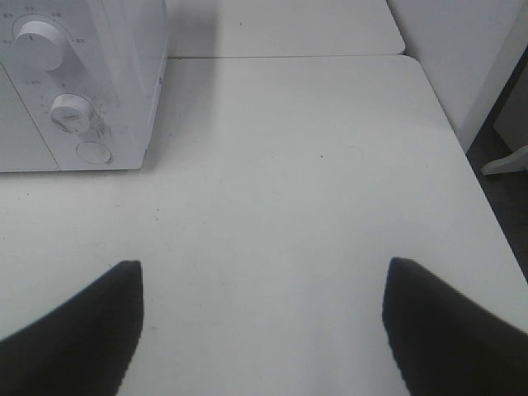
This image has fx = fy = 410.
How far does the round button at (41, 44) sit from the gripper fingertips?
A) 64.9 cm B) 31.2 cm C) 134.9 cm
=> B
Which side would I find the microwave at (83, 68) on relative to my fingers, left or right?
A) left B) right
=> A
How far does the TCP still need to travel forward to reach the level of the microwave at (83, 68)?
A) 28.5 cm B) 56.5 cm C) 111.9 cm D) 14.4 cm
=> A
